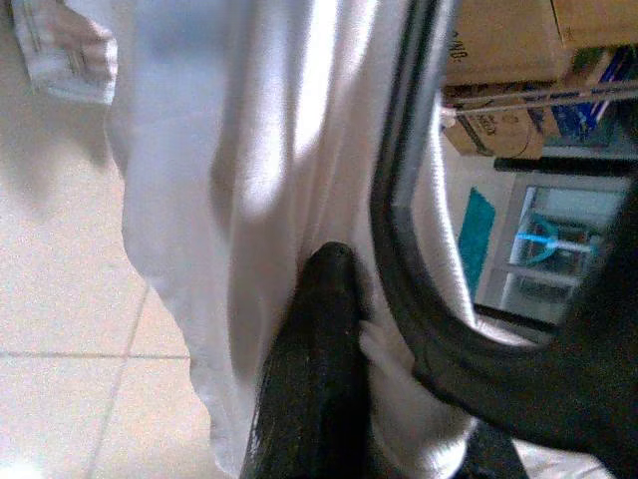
viewer distance to the surface at <373, 422>	6 cm
the surface at <549, 123> camera range	122 cm
distance the surface at <79, 264> to the surface at <80, 455>	34 cm
the surface at <522, 42> range from camera	95 cm
3D dist the surface at <576, 64> to the surface at <549, 123>	19 cm
